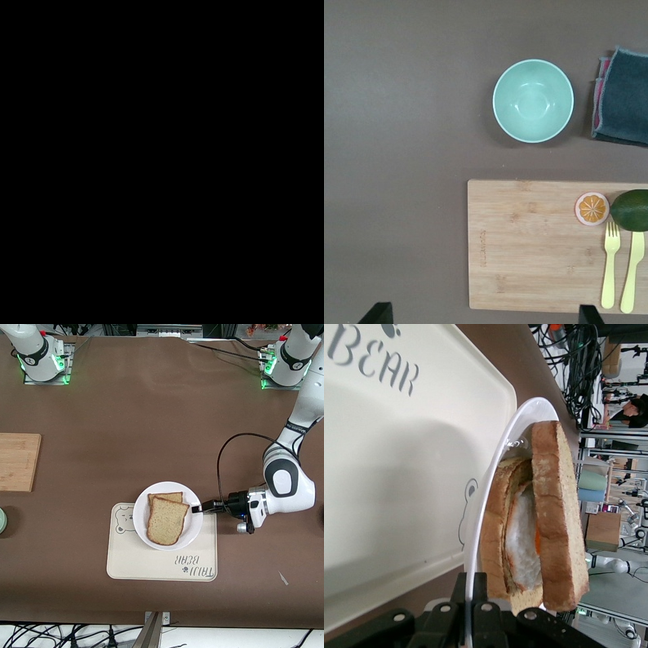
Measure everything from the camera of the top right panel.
Sideways, where's the cutting board near (531, 245) compared to the fingertips? Measure in centimetres.
Right 5.3 centimeters.

